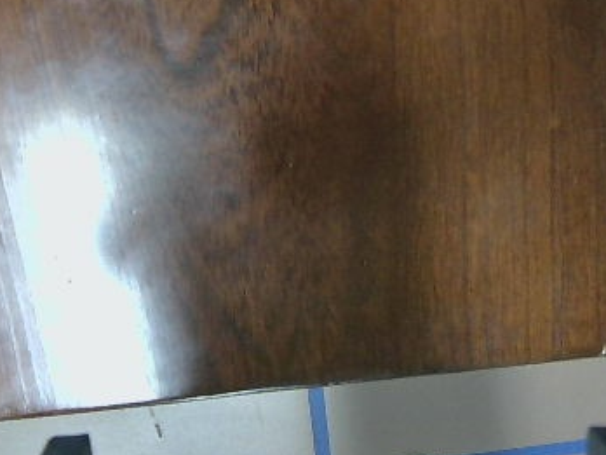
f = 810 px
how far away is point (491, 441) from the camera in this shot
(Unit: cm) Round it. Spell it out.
Fifty-four centimetres.

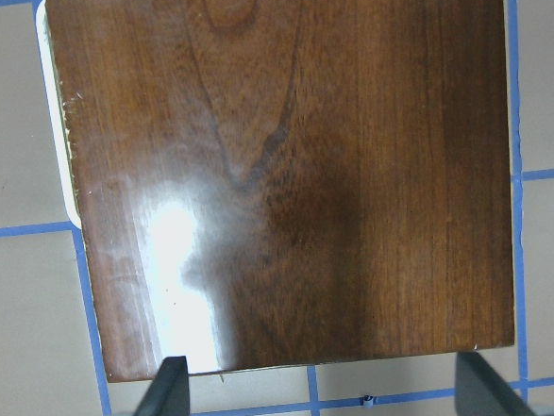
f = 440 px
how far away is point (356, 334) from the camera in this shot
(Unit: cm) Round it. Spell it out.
Twenty-seven centimetres.

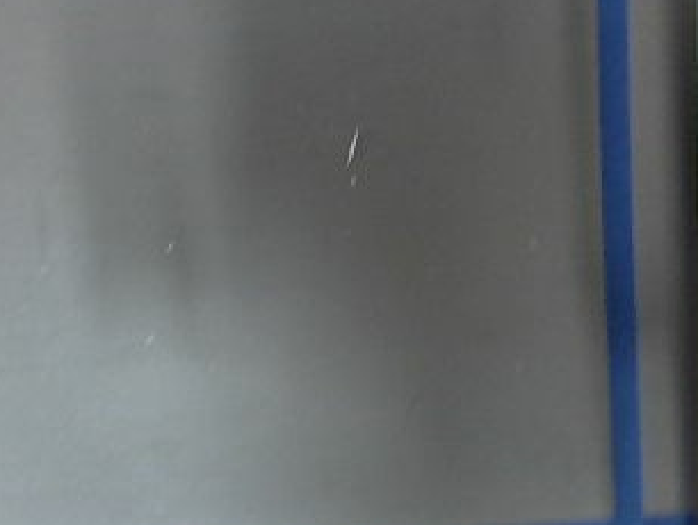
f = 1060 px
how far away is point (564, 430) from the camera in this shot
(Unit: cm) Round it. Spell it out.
Thirty-five centimetres.

